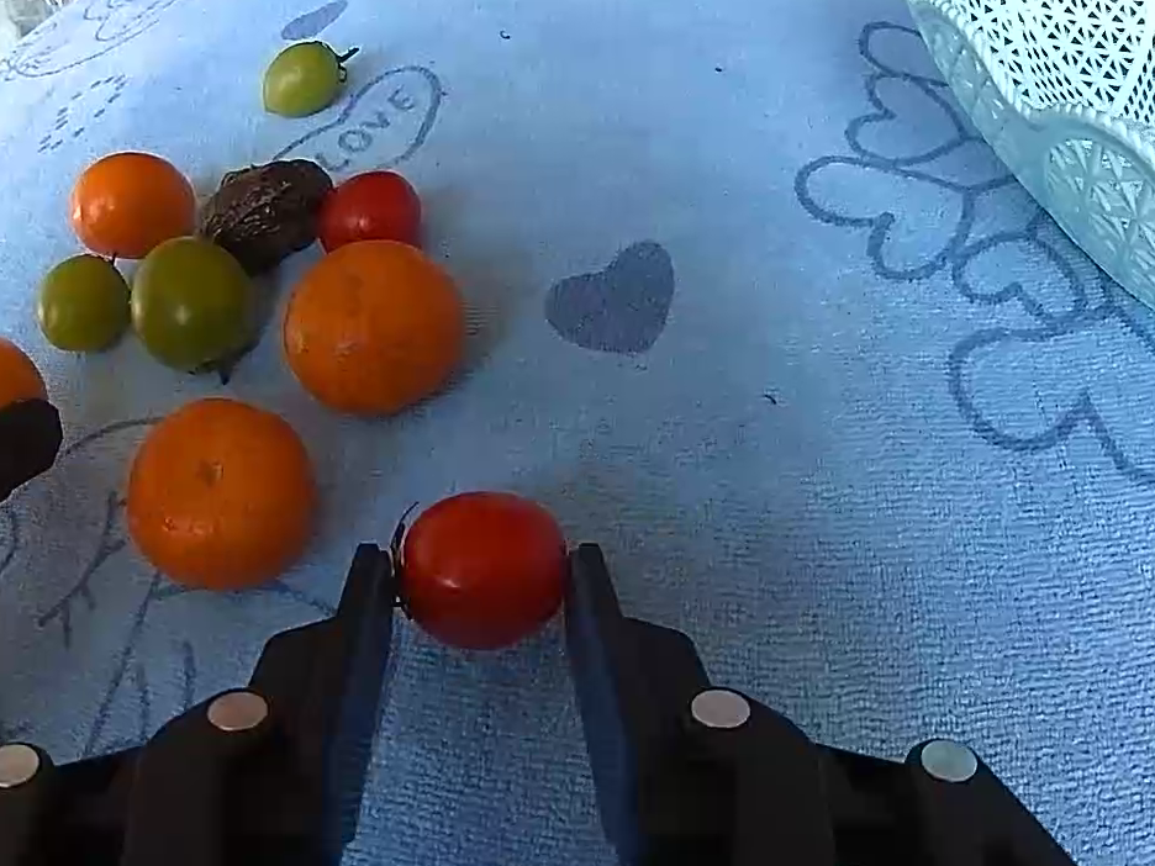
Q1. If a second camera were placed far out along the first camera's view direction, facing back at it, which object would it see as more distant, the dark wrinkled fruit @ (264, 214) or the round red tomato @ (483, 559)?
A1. The round red tomato.

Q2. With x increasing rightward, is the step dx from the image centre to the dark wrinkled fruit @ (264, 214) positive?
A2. No.

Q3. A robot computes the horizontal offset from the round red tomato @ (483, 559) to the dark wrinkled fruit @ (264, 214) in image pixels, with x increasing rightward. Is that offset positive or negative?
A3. Negative.

